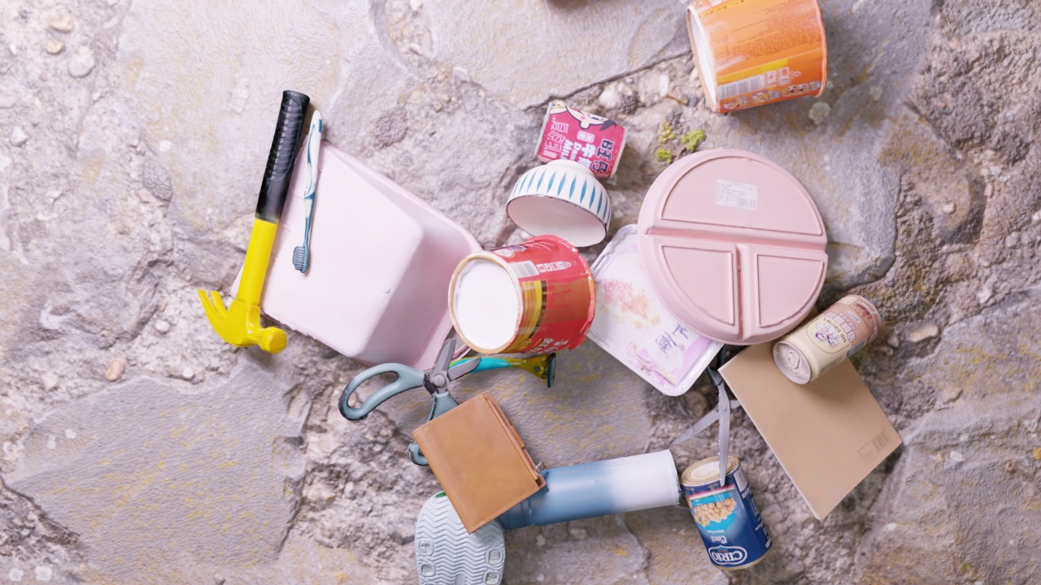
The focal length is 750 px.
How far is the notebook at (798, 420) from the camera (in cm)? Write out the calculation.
Edges: (748, 346), (847, 495)
Actual span parallel to the image plane ≈ 20.9 cm
Apparent span = √((847 − 748)² + (495 − 346)²) = 179 px
Depth = focal length × actual span ÷ apparent span = 750 × 20.9 ÷ 179 = 87.6 cm
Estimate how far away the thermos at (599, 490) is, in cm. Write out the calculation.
Edges: (497, 518), (679, 490)
Actual span parallel to the image plane ≈ 21.7 cm
Apparent span = √((679 − 497)² + (518 − 490)²) = 184 px
Depth = focal length × actual span ÷ apparent span = 750 × 21.7 ÷ 184 = 88.5 cm
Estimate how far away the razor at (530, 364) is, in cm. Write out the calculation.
Edges: (450, 366), (555, 361)
Actual span parallel to the image plane ≈ 12.5 cm
Apparent span = √((555 − 450)² + (366 − 361)²) = 105 px
Depth = focal length × actual span ÷ apparent span = 750 × 12.5 ÷ 105 = 89.3 cm
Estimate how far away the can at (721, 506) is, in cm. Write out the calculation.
Edges: (704, 458), (748, 567)
Actual span parallel to the image plane ≈ 13.7 cm
Apparent span = √((748 − 704)² + (567 − 458)²) = 118 px
Depth = focal length × actual span ÷ apparent span = 750 × 13.7 ÷ 118 = 87.1 cm
